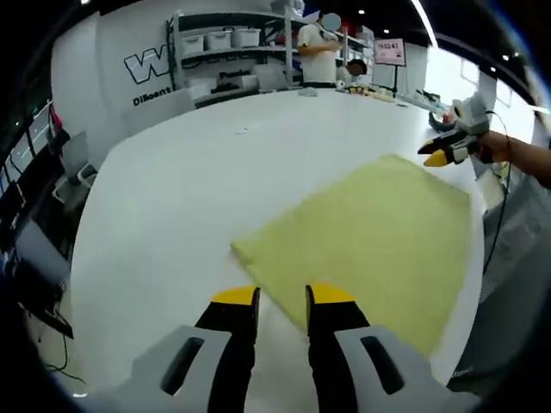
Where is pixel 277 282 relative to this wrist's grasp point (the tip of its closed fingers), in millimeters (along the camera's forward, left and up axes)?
(28, -1, -17)

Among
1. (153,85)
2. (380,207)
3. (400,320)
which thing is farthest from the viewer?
(153,85)

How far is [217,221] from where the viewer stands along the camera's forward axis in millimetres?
211

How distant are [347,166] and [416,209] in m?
0.138

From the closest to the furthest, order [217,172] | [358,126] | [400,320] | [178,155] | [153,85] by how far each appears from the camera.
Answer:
[400,320], [217,172], [178,155], [358,126], [153,85]

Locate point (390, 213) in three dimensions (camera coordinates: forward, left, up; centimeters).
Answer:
(20.8, -14.5, -1.0)

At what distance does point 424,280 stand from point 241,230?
0.692ft

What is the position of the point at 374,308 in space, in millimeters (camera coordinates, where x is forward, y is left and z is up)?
(124, -82, -89)

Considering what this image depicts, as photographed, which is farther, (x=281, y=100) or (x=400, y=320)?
(x=281, y=100)

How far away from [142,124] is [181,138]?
561mm

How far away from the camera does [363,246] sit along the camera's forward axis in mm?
175

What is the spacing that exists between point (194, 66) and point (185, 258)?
2690 mm

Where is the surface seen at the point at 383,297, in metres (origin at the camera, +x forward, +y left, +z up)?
(0.131, -0.094, -0.083)

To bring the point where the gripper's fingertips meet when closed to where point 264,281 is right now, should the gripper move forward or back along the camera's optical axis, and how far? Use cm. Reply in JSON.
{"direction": "forward", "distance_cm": 2.9}

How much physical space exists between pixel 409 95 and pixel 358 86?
9.231 ft

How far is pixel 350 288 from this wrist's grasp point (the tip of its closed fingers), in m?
0.072

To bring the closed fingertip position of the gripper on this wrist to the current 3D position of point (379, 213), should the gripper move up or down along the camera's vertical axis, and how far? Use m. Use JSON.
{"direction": "up", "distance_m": 0.041}

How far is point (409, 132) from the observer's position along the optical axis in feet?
1.590

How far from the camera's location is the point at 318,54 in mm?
1151

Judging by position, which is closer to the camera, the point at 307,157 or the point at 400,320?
the point at 400,320

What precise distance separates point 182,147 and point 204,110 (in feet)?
1.584

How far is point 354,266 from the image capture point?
0.521 ft

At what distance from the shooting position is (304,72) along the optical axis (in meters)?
1.341

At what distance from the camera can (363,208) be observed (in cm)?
21.6

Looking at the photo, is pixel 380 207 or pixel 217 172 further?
pixel 217 172

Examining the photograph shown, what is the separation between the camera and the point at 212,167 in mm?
309

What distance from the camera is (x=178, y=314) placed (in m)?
0.125
